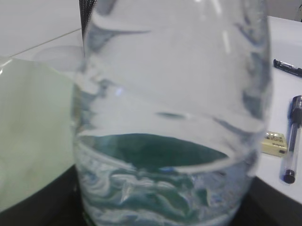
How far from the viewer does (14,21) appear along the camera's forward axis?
1.551ft

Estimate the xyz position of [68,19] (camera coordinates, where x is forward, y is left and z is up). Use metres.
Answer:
(0.511, 0.182, 0.189)

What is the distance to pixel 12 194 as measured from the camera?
16.8 cm

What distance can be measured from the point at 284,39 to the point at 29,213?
23.79 inches

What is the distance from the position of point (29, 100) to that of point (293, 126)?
27.5 centimetres

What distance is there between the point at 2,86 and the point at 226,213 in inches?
8.68

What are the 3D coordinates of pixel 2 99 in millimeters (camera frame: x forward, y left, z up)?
(219, 139, 6)

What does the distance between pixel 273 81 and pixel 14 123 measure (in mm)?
354

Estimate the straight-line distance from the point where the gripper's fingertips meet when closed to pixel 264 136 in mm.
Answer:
153

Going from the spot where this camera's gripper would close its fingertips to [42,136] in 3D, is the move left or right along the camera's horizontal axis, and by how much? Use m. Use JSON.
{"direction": "left", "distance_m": 0.099}

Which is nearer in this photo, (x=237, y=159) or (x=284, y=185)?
(x=284, y=185)

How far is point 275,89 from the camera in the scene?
34.5 centimetres

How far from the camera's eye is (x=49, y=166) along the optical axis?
189mm

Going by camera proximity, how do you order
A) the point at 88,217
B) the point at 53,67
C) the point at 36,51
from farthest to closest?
the point at 36,51 → the point at 53,67 → the point at 88,217

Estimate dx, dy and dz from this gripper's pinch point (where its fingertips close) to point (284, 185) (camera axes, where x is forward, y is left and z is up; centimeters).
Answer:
(7.9, -11.0, -3.6)

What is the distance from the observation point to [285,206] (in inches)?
2.76

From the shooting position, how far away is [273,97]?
1.073 ft

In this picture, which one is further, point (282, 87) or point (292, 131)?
point (282, 87)

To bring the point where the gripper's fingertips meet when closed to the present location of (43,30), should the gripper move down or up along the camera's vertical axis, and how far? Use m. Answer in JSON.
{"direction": "up", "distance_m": 0.177}

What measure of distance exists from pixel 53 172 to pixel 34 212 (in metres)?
0.127

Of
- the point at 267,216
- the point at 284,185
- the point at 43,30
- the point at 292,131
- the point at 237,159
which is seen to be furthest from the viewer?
the point at 43,30

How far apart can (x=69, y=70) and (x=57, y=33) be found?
0.505 ft

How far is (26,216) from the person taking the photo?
0.213ft

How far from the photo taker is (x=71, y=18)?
51.7cm

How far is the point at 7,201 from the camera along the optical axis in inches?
6.43

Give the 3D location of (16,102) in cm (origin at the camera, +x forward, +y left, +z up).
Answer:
(21.9, 12.6, 0.3)

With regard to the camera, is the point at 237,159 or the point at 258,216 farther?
the point at 237,159
